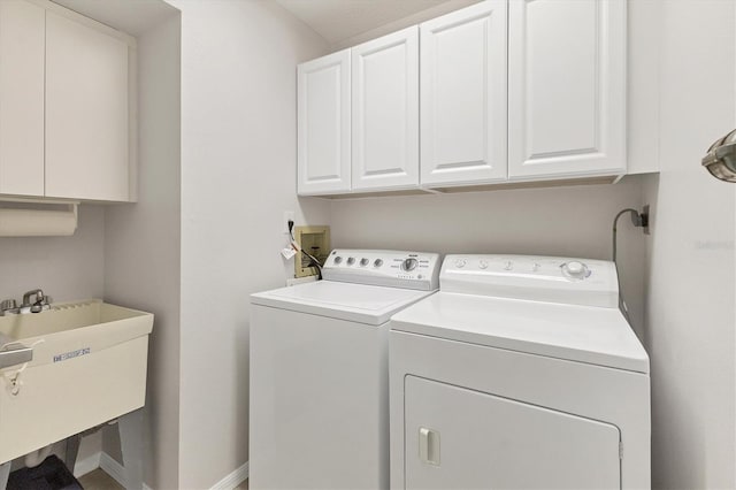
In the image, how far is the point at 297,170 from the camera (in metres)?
2.02

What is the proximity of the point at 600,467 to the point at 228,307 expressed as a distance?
1.53 metres

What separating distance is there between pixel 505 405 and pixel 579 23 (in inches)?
54.8

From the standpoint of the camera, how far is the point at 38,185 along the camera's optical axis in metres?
1.36

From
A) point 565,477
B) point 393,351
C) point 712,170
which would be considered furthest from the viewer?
point 393,351

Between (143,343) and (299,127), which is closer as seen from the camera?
(143,343)

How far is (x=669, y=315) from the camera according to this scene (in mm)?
1053

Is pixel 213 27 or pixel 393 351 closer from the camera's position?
pixel 393 351

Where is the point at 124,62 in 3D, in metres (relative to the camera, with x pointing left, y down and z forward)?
(1.19, -0.89, 1.63)

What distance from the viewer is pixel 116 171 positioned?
1.60 m

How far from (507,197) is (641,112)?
648mm

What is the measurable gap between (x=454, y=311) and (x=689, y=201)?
0.75 meters

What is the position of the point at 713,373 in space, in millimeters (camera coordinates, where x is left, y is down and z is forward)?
(-732, 272, 708)

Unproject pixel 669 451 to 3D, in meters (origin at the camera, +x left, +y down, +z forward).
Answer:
(-0.96, 0.66, 1.07)

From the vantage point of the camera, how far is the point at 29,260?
157 centimetres

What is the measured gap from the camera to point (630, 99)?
1221 mm

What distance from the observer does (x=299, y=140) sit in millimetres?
2008

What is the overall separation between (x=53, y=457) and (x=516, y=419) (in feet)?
6.38

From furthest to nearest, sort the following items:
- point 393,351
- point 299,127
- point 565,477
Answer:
point 299,127 > point 393,351 > point 565,477

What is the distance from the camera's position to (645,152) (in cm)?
120

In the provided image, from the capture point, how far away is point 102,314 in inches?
67.5

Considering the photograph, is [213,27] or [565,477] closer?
[565,477]

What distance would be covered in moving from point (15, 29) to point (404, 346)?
6.19 feet
